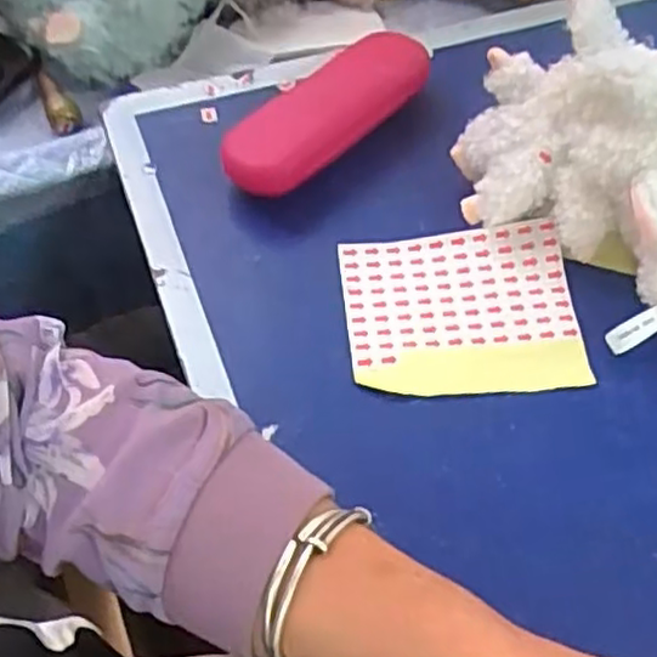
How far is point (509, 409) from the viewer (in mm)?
395

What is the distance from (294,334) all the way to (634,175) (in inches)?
7.44

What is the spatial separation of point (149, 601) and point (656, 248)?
289 millimetres

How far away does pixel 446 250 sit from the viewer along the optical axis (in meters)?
0.45

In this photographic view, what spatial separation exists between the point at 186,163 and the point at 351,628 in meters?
0.31

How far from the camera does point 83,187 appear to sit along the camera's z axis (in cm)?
52.2

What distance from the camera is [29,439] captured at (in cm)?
31.0

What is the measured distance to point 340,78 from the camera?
1.578 feet

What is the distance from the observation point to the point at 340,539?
0.966ft

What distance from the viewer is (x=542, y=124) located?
16.50 inches

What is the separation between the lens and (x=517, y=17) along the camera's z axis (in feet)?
1.89

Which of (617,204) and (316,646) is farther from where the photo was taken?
(617,204)

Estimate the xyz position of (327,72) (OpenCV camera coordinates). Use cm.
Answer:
(-0.1, -15.5, 49.1)

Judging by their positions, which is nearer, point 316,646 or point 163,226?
point 316,646

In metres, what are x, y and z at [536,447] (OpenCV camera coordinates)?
(0.101, 0.058, 0.384)

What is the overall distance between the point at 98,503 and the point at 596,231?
11.20 inches

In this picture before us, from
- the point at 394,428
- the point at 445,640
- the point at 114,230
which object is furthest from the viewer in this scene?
the point at 114,230

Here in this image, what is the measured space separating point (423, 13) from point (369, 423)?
35.8 cm

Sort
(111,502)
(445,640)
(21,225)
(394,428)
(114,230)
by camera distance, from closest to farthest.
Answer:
(445,640) → (111,502) → (394,428) → (21,225) → (114,230)

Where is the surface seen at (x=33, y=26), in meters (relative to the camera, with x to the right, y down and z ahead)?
(-0.194, -0.199, 0.540)

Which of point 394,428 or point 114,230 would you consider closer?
point 394,428

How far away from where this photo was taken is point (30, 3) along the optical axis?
1.804 ft

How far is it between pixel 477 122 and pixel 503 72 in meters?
0.03
